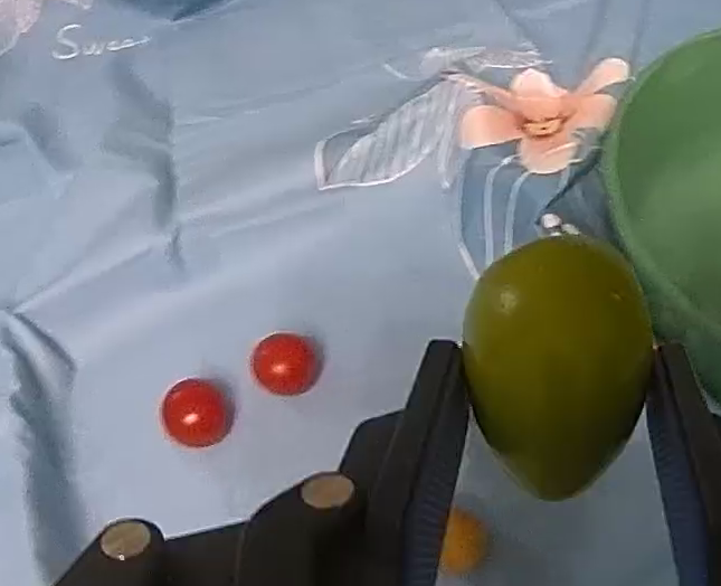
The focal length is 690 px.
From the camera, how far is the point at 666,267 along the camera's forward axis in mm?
287

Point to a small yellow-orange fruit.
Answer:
(461, 542)

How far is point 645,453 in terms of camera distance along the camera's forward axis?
247 millimetres

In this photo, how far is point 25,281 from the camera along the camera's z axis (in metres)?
0.376

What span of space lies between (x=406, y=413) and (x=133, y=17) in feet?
1.791

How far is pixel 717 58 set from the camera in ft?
0.915

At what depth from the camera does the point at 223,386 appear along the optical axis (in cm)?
32.8

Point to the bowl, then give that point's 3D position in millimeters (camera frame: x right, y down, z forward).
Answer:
(676, 110), at (146, -85, 287)

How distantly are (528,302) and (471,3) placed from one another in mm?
401

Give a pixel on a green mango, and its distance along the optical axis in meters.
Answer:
(559,364), 0.101 meters

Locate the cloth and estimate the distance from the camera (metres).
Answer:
(229, 154), 0.402 metres

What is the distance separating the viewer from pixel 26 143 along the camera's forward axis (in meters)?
0.457

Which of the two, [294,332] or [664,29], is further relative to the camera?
[664,29]

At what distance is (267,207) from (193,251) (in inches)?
1.82

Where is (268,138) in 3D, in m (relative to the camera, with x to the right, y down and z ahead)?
(-0.058, -0.091, 0.407)

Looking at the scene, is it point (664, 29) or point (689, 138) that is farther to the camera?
point (664, 29)

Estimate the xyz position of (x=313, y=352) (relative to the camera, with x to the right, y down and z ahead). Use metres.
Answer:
(-0.023, 0.028, 0.326)

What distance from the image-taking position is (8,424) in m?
0.306

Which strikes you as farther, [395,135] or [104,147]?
[104,147]

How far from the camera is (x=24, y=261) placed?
0.398m

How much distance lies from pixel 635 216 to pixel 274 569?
0.260 metres
